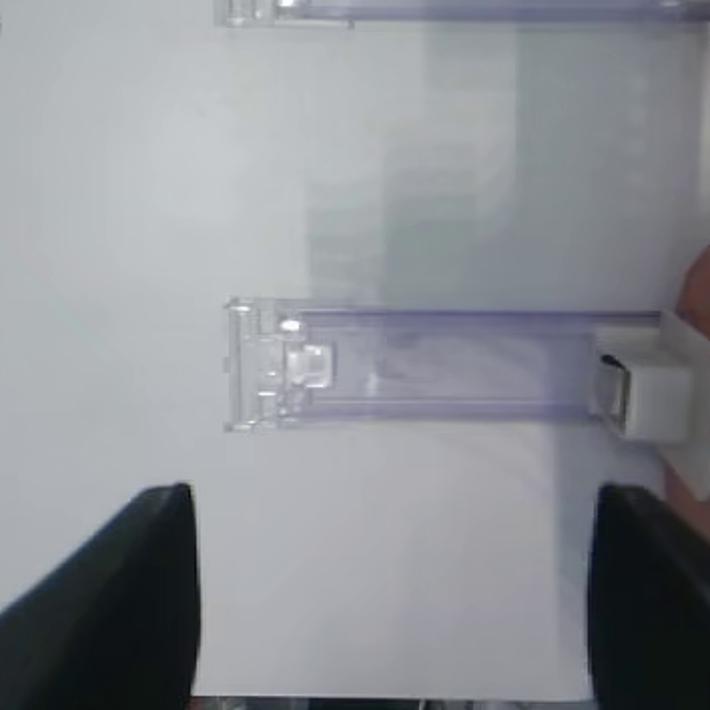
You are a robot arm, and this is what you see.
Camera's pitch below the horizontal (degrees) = 75 deg
